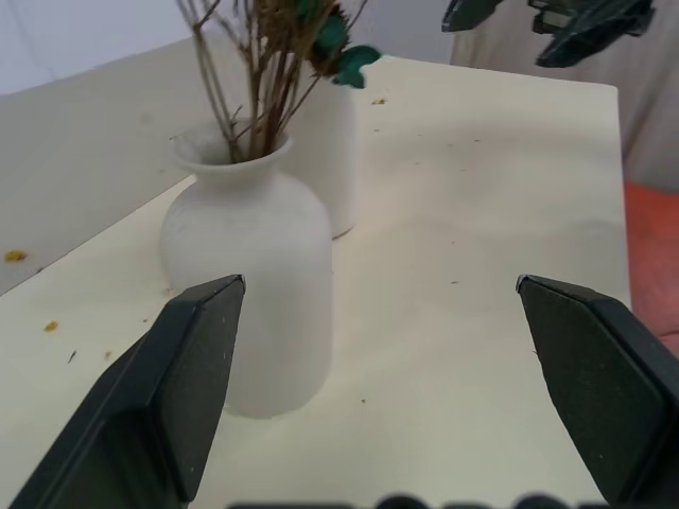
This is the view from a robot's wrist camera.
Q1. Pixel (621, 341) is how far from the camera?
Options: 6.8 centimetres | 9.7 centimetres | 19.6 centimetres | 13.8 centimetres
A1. 6.8 centimetres

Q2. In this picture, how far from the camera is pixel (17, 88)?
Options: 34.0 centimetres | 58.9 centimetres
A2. 58.9 centimetres

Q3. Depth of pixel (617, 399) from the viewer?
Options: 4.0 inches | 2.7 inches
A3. 2.7 inches

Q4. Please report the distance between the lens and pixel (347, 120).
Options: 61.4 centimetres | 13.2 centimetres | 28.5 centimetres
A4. 28.5 centimetres

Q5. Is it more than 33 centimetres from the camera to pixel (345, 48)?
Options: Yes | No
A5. No

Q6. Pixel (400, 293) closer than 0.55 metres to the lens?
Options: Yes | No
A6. Yes

